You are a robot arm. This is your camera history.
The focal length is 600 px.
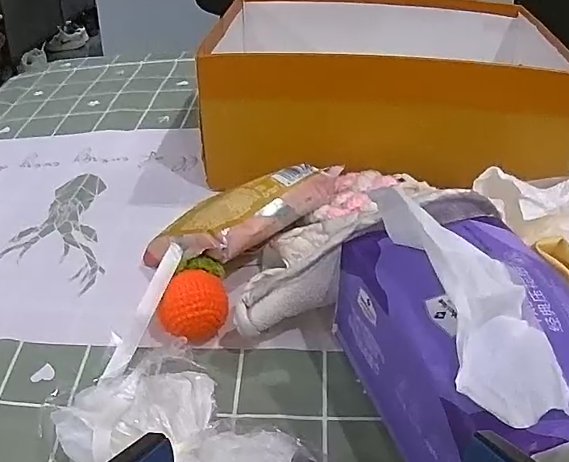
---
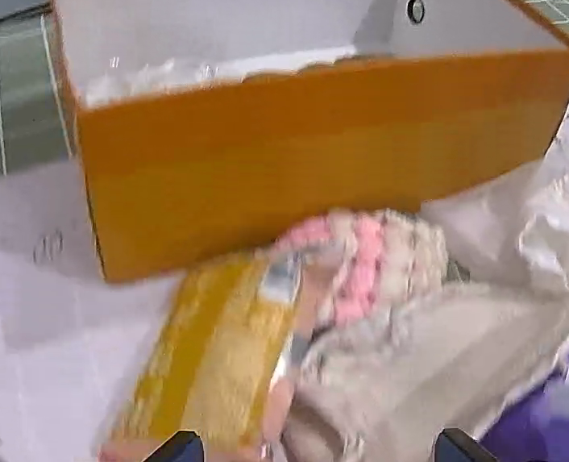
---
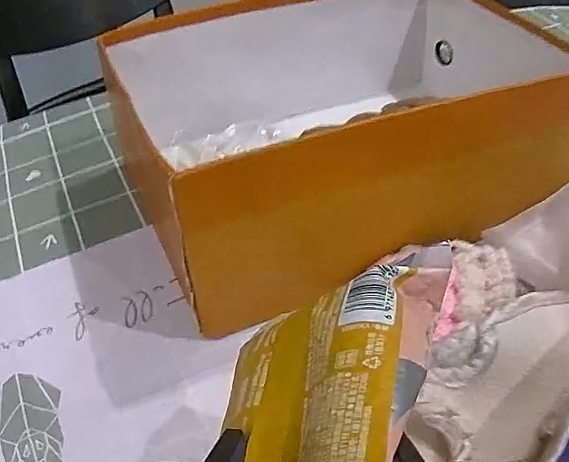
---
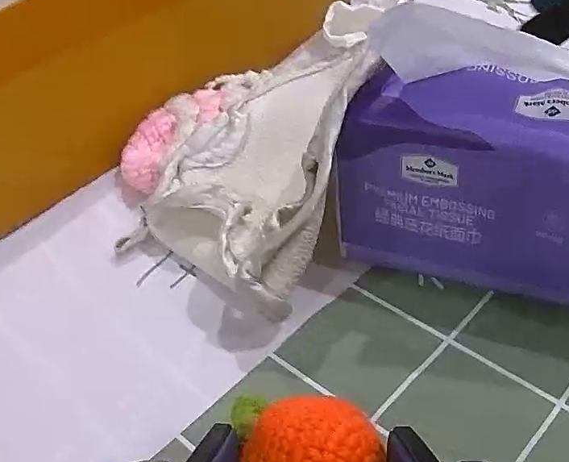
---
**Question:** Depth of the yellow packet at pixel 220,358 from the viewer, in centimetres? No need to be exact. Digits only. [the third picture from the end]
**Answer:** 23

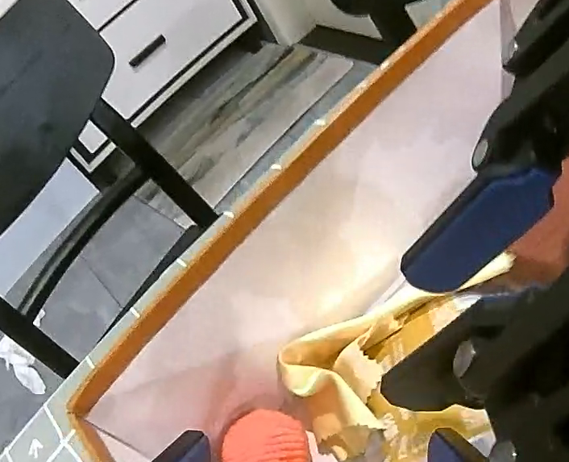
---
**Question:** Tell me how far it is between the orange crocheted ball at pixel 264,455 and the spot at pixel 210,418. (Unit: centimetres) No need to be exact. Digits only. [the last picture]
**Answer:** 3

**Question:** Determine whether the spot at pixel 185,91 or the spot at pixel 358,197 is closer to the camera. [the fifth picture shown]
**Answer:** spot at pixel 358,197

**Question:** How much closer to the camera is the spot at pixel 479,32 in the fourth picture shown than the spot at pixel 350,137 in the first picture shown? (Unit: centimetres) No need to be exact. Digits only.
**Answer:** 29

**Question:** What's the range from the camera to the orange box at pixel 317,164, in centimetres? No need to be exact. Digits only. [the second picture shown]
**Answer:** 31

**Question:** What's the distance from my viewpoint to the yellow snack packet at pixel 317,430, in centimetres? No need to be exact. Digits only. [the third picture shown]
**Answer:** 12

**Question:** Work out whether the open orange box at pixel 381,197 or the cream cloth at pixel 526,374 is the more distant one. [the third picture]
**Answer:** open orange box

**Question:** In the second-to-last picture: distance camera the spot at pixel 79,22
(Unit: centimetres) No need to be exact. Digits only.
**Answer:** 29

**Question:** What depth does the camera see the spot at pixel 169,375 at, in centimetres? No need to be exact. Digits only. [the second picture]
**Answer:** 24

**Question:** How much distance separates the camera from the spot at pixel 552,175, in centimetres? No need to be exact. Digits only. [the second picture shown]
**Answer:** 37

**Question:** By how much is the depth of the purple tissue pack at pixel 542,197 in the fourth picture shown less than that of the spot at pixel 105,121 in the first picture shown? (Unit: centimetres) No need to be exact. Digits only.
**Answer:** 48

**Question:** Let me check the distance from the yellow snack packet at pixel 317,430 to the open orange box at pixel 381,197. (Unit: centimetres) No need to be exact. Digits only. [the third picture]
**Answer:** 22

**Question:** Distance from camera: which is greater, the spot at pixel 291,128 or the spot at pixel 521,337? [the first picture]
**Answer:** spot at pixel 291,128

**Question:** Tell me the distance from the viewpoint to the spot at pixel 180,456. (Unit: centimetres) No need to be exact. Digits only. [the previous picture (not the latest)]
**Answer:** 20

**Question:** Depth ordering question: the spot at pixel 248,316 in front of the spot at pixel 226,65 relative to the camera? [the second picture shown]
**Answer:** Yes

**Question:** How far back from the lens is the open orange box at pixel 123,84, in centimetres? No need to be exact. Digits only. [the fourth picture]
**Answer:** 32

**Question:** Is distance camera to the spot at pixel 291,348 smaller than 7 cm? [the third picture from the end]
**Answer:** No

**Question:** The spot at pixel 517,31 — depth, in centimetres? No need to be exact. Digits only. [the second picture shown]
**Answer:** 38

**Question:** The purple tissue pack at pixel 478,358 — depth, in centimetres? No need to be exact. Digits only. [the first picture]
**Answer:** 22

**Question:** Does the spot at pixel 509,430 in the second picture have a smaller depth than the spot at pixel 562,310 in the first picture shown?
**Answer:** Yes

